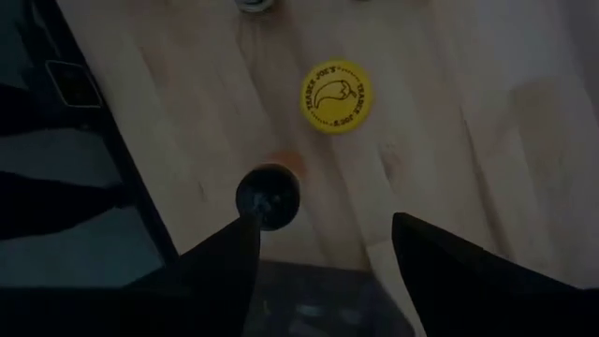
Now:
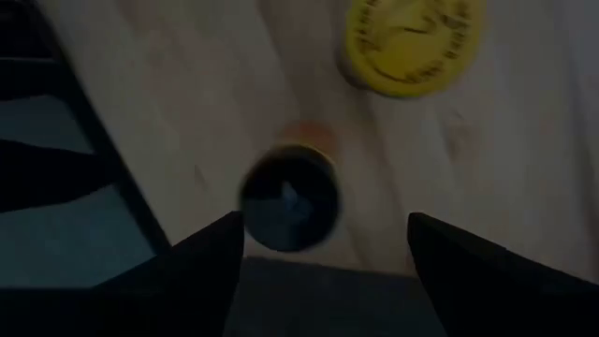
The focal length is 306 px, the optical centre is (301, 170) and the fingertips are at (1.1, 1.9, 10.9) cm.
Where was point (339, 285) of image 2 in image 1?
[309, 278]
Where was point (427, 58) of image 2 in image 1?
[343, 112]
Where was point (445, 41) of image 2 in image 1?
[353, 104]
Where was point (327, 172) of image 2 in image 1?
[292, 180]
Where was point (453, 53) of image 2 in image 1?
[357, 110]
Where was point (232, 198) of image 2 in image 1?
[231, 206]
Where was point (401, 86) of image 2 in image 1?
[332, 127]
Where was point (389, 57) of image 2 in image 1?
[323, 112]
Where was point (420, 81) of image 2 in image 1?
[341, 125]
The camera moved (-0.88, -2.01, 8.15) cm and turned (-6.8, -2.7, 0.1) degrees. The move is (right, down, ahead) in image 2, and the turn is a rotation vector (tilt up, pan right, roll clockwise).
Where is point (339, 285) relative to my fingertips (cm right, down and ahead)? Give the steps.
In image 1: (309, 278)
Lens distortion: small
Corrected for the turn = (309, 278) rotated by (6.8, 2.7, -0.1) degrees = (323, 239)
Shift in y = 239 - 285 = -46 px
Pixels from centre = 239 - 170 = 69 px
Depth = (focal length · move down - pixels from centre · move ahead) / shift = (306 · (-2.01) - 69 · 8.15) / (-46) = (-615.06 - 562.35) / (-46) = -1177.41 / (-46) = 25.6 cm
Right of the camera = (x - centre x) · depth / focal length = (339 - 301) · 25.6 / 306 = 3.2 cm
Down from the camera = (y - centre y) · depth / focal length = (285 - 170) · 25.6 / 306 = 9.6 cm
Offset = (right, down, depth) - fingertips = (3.2, 9.6, 25.6) - (1.1, 1.9, 10.9) = (2.1, 7.7, 14.7) cm
If I closed now, would that point be between the fingertips? no
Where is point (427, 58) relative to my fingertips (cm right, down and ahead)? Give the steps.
In image 1: (343, 112)
Lens distortion: small
Corrected for the turn = (343, 112) rotated by (6.8, 2.7, -0.1) degrees = (359, 73)
Shift in x = 359 - 427 = -68 px
Pixels from centre = 359 - 301 = 58 px
Depth = (focal length · move right - pixels from centre · move ahead) / shift = (306 · (-0.88) - 58 · 8.15) / (-68) = (-269.28 - 472.7) / (-68) = -741.98 / (-68) = 10.9 cm
Right of the camera = (x - centre x) · depth / focal length = (427 - 301) · 10.9 / 306 = 4.5 cm
Down from the camera = (y - centre y) · depth / focal length = (58 - 170) · 10.9 / 306 = -4.0 cm
Offset = (right, down, depth) - fingertips = (4.5, -4.0, 10.9) - (1.1, 1.9, 10.9) = (3.4, -5.9, 0.0) cm
If I closed now, would that point be between the fingertips? no
